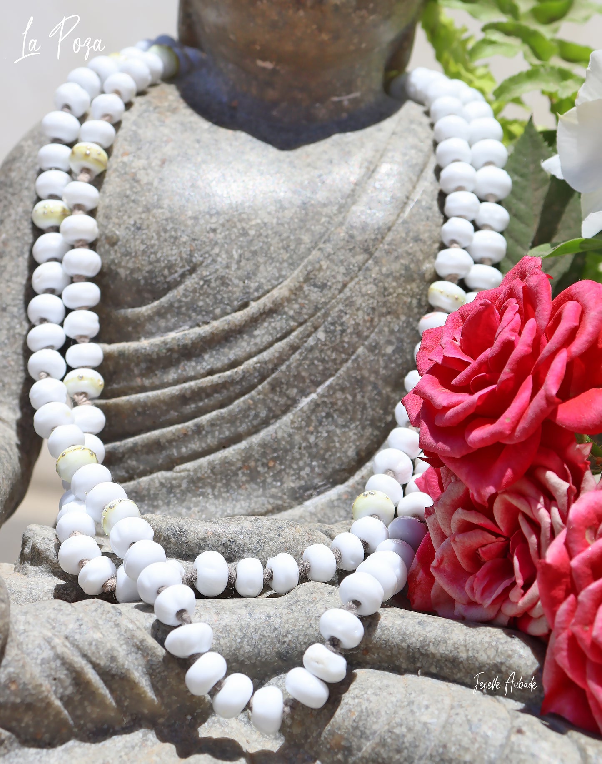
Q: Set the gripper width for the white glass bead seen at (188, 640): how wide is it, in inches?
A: 0.5 in
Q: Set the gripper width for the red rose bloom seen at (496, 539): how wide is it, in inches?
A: 2.1 in
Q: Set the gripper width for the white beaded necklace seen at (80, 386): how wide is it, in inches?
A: 4.6 in
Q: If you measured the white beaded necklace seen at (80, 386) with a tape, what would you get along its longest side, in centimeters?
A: Roughly 20.8 cm at its longest.
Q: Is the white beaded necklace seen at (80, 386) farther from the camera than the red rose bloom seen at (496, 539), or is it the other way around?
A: The white beaded necklace, I'd say.
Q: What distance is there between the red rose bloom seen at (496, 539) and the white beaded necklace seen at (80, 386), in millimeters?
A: I'd say 146 mm.
